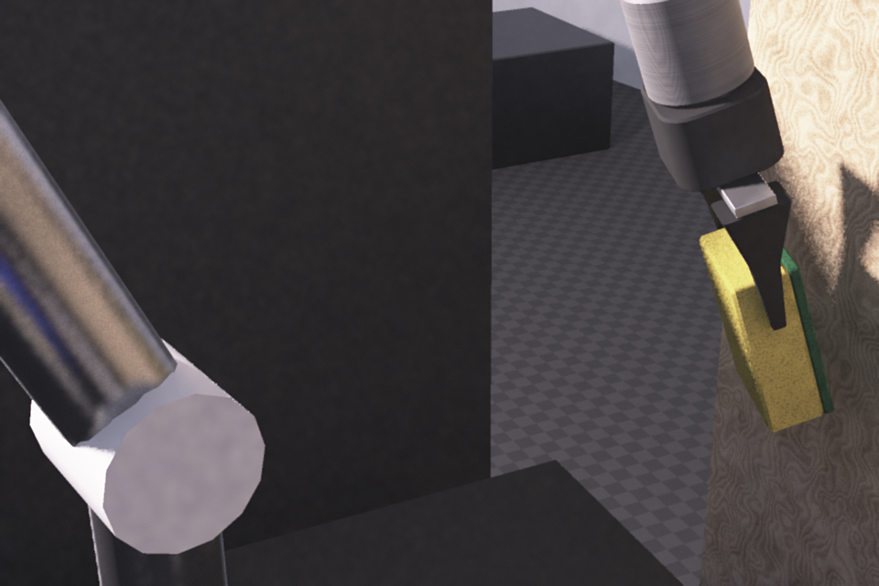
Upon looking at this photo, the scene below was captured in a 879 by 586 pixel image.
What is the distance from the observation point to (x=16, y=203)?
445 mm

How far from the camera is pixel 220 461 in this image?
517mm

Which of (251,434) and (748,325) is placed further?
(748,325)

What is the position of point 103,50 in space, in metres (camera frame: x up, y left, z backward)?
(0.137, 0.191, -0.752)

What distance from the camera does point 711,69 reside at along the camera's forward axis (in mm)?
650

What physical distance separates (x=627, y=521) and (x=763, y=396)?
1.311m

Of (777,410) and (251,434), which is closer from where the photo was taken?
(251,434)

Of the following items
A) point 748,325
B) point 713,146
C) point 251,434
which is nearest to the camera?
point 251,434

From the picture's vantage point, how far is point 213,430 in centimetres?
51.0

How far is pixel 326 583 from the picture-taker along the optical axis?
0.751 m

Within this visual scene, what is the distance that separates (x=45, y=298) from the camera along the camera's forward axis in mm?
462

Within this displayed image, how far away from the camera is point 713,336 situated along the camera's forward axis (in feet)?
8.420

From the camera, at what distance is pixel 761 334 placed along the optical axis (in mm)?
724

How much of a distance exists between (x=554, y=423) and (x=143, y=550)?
1.803 metres

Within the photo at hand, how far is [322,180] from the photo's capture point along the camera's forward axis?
843 millimetres

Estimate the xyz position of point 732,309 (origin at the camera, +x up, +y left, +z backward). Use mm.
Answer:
(-9, -161, -730)

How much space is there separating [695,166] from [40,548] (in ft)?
1.603

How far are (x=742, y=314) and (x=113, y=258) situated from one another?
1.222 feet

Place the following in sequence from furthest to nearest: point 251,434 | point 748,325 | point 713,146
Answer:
point 748,325 > point 713,146 > point 251,434

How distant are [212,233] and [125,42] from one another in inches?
5.18

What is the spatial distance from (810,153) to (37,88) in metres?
0.447

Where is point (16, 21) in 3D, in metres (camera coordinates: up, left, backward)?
(0.149, 0.231, -0.725)
